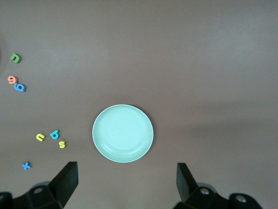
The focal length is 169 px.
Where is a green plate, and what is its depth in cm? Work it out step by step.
Position in the image: (123, 132)
Opposite edges: (92, 133), (153, 133)
Apparent size = 153 − 92 = 61 px
Actual size ≈ 20.0 cm
Depth = focal length × actual size ÷ apparent size = 169 × 20.0 ÷ 61 = 55.4 cm
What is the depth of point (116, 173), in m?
0.602
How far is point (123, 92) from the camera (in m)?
0.545
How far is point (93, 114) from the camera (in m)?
0.562
